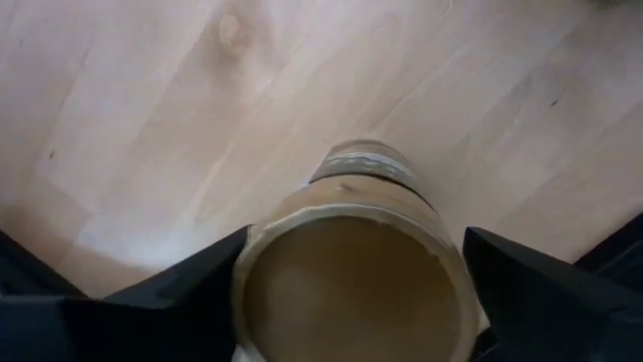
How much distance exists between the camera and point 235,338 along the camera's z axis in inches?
3.35

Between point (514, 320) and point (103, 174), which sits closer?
point (514, 320)

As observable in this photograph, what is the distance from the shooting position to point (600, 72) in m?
0.150

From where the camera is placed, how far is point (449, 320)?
3.03 inches

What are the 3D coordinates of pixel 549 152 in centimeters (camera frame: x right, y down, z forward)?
(11.4, -1.6, 16.3)

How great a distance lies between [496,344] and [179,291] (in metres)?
0.202

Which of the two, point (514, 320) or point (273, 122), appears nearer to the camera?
point (514, 320)

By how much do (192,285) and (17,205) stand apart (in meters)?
0.238

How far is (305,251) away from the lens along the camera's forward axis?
0.076 meters

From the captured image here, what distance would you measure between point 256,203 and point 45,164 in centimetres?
14.1

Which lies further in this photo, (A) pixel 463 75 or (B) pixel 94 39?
(B) pixel 94 39

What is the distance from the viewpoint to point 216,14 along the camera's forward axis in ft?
0.547

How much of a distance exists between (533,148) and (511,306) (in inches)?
4.42

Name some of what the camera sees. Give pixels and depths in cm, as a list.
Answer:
- tan-topped jar [351, 292]: 7.8 cm

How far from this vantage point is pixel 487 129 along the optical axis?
0.537 ft

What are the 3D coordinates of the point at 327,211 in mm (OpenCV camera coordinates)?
(1, 6, 72)

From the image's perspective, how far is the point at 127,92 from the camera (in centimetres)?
18.5

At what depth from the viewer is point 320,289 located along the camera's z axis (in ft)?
0.257
